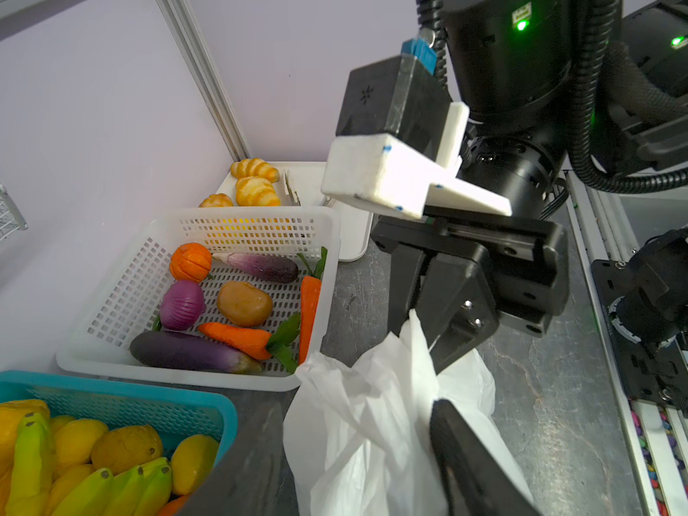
Q1. Could you estimate how far the spot at <158, 456> is from the camera?
A1. Around 14.1 in

Q2. Is it more than 49 in from the camera to the spot at <294, 143>?
A2. No

Q3. Which is nearest the camera out of the spot at <505, 411> and the spot at <366, 322>?
A3. The spot at <505, 411>

Q4. Camera distance of the spot at <307, 91>?
A4. Around 23.5 in

Q5. Determine the distance from the spot at <158, 456> to the spot at <307, 91>.
A5. Around 24.2 in

Q6. What's the depth of the spot at <128, 131> in this frame?
A6. Around 19.6 in

Q7. Can you tell how far the spot at <17, 201> is from the camera?
A7. Around 14.9 in

